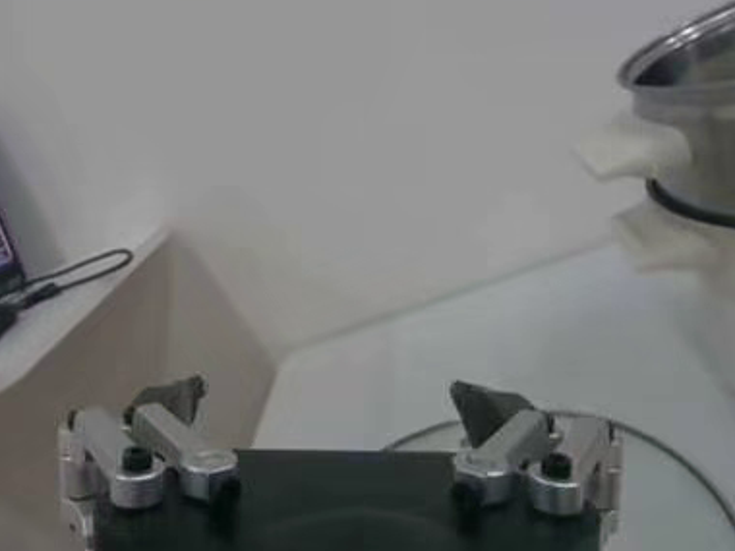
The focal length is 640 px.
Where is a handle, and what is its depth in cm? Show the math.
Pixel: (639, 149)
Opposite edges: (575, 147), (685, 142)
Size in the image = sqrt((685 - 575)^2 + (147 - 142)^2) = 110 px
Actual size ≈ 6.0 cm
Distance from the camera = focal length * actual size / size in the image = 640 * 6.0 / 110 = 34.9 cm
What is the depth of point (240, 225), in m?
0.731
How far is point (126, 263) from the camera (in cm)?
60.3
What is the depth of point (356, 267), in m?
0.727
